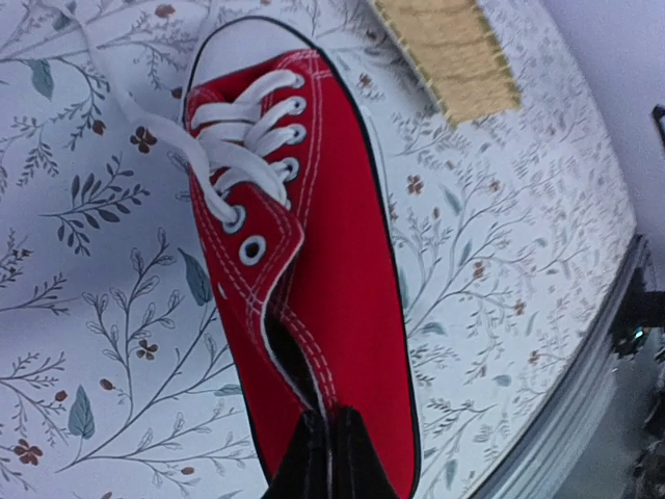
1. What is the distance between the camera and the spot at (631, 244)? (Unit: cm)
50.0 cm
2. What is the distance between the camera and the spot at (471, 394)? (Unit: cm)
27.3 cm
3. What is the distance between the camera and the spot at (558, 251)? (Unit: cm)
35.8 cm
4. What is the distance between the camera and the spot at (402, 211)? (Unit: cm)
26.2 cm
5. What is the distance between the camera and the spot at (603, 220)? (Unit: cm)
43.7 cm
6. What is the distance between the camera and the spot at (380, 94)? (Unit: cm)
26.9 cm
